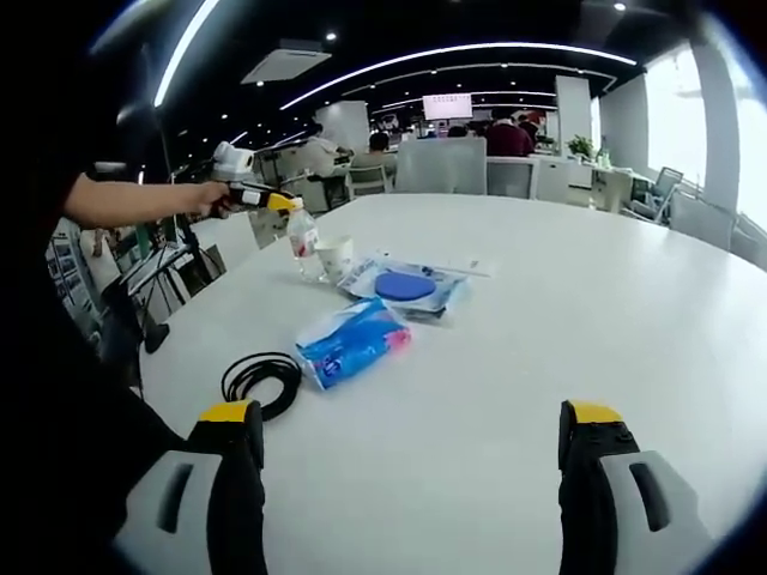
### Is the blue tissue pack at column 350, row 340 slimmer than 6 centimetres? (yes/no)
no

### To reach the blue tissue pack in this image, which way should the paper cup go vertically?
down

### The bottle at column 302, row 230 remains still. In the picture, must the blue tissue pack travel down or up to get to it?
up

